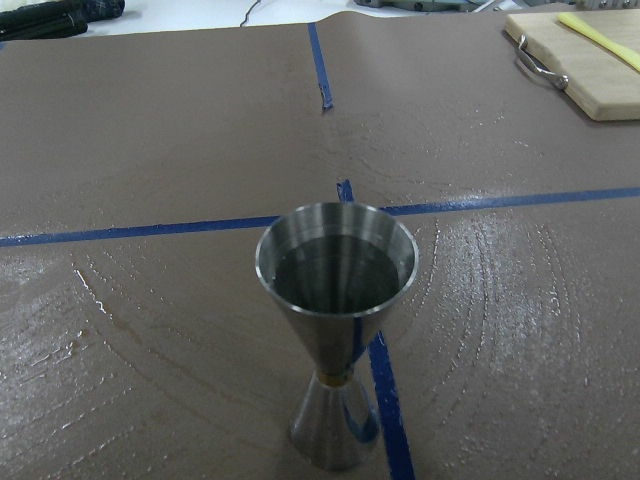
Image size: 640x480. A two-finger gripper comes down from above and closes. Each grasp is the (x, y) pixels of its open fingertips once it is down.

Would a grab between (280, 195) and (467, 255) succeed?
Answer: No

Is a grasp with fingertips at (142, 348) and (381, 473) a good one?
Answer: No

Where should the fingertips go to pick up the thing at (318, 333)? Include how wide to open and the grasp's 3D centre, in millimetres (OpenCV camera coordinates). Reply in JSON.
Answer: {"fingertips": [[234, 313], [442, 312]], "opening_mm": 70, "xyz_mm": [6, 24, 157]}

